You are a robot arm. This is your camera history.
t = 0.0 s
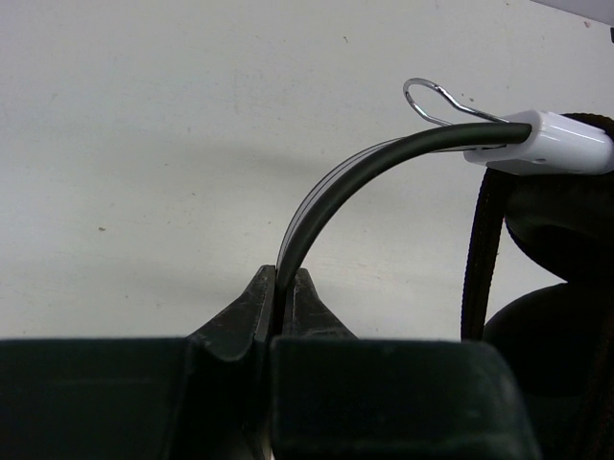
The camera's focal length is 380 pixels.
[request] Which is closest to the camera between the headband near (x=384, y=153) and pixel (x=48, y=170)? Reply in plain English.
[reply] Looks like the headband near (x=384, y=153).
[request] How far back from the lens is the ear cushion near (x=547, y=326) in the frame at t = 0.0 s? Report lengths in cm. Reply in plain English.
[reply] Around 16.5 cm.
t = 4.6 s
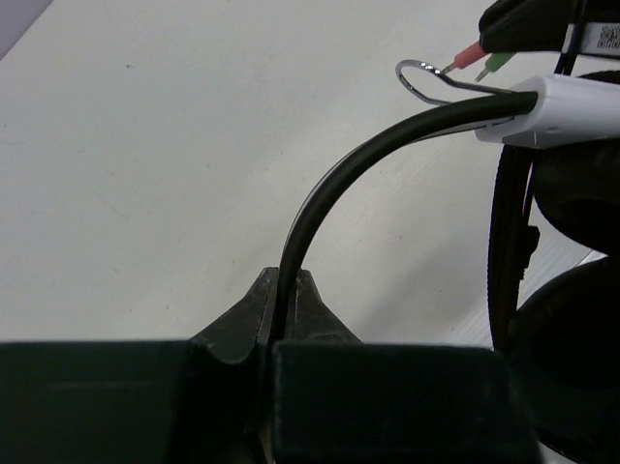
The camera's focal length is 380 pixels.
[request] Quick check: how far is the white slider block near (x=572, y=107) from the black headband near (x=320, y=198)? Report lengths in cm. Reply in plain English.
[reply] Close to 8.2 cm.
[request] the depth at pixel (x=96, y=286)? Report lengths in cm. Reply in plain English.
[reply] 45.7 cm or so.
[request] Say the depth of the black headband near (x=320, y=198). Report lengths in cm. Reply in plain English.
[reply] Its depth is about 12.1 cm.
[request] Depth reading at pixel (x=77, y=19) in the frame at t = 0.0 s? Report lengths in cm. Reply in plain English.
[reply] 45.7 cm.
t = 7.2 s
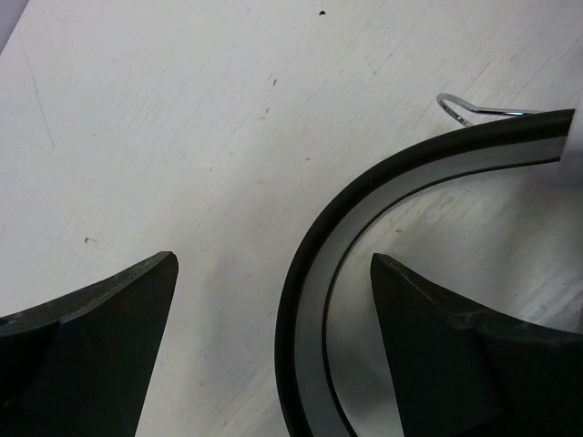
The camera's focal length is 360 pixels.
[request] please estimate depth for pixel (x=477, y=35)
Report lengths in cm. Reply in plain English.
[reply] Pixel (x=477, y=35) sits about 14.8 cm away.
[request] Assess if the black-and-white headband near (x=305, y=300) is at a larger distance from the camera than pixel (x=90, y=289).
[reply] Yes
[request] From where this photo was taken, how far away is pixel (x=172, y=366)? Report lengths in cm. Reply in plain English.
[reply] Roughly 19.6 cm from the viewpoint.
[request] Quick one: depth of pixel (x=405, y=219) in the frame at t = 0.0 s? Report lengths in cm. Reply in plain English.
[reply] I'd estimate 49.3 cm.
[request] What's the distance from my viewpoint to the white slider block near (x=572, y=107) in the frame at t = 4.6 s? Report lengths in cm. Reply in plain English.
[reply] The white slider block near (x=572, y=107) in the frame at t = 4.6 s sits about 11.5 cm away.
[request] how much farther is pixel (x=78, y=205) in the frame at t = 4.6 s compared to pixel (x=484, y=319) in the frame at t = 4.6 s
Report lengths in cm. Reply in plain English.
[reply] It's 10.0 cm farther away.
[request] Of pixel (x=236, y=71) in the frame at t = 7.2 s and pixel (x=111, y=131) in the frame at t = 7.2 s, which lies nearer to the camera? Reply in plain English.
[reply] pixel (x=236, y=71) in the frame at t = 7.2 s
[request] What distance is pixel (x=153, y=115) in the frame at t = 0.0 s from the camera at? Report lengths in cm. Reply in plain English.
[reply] Depth: 45.2 cm.
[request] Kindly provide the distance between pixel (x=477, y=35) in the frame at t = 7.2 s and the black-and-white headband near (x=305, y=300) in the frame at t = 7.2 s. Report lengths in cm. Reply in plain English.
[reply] It comes to 13.2 cm.
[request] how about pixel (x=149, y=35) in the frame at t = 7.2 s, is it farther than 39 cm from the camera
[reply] No
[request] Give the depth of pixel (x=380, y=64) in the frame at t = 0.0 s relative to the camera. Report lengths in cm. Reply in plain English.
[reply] It's 53.5 cm away.
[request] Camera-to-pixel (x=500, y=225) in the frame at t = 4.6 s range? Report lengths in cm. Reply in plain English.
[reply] It's about 17.0 cm away.
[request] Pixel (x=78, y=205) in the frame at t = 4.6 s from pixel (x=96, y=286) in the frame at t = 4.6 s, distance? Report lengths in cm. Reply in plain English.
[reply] They're about 10.7 cm apart.
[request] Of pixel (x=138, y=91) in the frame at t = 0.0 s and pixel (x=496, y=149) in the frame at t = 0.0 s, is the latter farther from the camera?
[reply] No
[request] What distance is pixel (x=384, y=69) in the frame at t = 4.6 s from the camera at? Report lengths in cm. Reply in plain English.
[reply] Roughly 42.2 cm.
